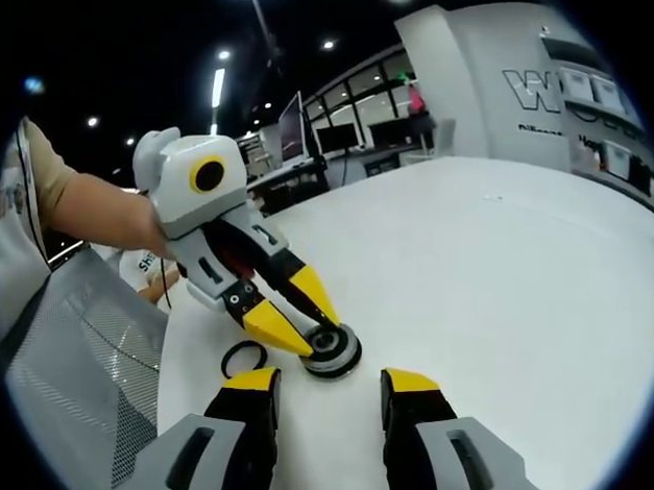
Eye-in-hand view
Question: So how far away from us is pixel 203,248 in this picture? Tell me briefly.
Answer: Pixel 203,248 has a depth from the camera of 0.140 m.

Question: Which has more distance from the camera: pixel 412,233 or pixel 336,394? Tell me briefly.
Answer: Of the two, pixel 336,394 and pixel 412,233, the farther is pixel 412,233.

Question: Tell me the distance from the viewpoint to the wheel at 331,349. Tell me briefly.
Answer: The distance between the lens and the wheel at 331,349 is 0.130 m.

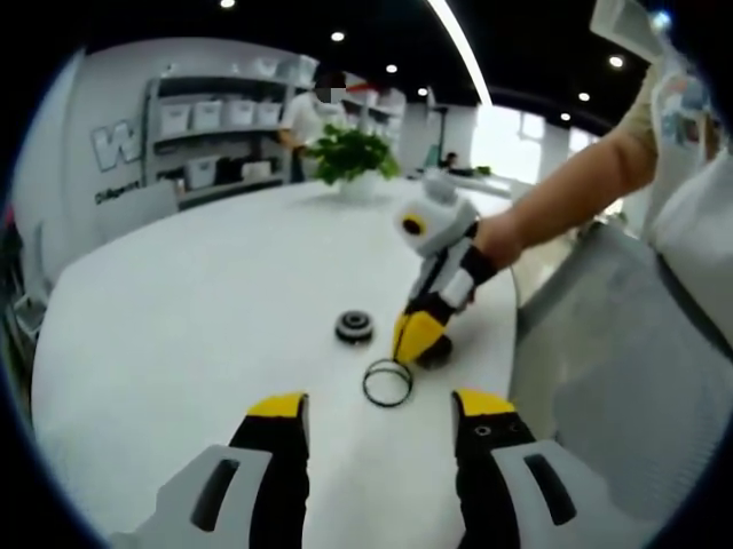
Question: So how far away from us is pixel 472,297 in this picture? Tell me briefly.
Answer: Pixel 472,297 has a depth from the camera of 0.262 m.

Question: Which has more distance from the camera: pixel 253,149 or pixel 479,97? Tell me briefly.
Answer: Of the two, pixel 479,97 and pixel 253,149, the farther is pixel 479,97.

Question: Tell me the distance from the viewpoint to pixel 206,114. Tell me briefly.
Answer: The distance between the lens and pixel 206,114 is 1.261 m.

